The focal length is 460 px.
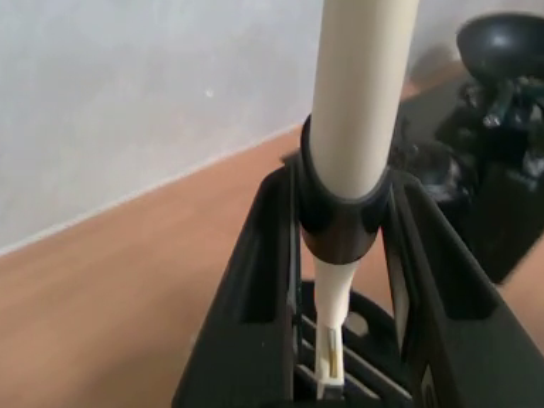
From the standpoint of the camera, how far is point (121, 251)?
0.622 metres

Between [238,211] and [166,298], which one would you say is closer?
[166,298]

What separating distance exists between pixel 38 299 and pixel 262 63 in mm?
498

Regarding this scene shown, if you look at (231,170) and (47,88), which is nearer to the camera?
(47,88)

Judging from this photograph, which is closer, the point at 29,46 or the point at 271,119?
the point at 29,46

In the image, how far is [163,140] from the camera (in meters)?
0.733

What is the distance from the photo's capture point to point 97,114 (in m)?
0.636

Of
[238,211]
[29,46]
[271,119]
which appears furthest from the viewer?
[271,119]

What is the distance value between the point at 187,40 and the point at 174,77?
0.183 feet

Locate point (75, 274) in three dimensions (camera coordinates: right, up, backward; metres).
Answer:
(-0.241, -0.086, -0.586)

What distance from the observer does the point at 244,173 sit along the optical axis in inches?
31.11

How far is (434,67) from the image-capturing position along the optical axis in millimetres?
1247

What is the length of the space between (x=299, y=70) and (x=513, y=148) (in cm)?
46.1

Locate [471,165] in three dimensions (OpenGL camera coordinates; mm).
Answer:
(374, 74, -848)

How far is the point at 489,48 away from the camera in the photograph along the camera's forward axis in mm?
1080

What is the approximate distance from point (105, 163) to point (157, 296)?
9.07 inches

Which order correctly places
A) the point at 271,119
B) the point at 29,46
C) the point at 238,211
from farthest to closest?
the point at 271,119
the point at 238,211
the point at 29,46

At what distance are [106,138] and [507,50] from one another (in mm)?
943

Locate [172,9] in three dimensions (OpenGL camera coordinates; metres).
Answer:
(-0.135, 0.264, -0.635)

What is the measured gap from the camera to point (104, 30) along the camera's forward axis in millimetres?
587

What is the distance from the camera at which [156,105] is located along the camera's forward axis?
69.4 centimetres

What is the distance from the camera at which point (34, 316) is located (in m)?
0.532

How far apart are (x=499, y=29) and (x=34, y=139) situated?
104.5 cm
